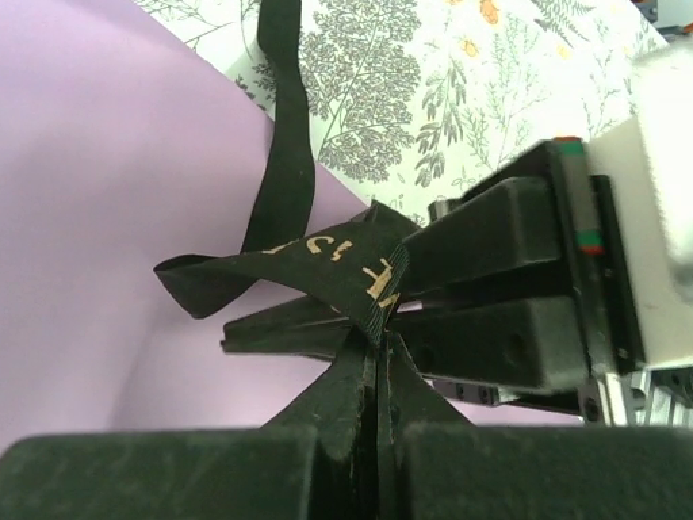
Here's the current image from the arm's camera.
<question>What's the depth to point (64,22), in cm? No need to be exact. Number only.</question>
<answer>25</answer>
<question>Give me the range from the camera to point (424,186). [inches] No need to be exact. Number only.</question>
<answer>13</answer>
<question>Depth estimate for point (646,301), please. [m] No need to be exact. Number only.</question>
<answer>0.12</answer>
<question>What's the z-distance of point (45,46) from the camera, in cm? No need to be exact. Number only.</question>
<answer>24</answer>
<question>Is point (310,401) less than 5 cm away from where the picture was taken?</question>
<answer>No.</answer>
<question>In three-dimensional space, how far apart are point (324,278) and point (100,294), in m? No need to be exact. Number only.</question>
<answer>0.14</answer>
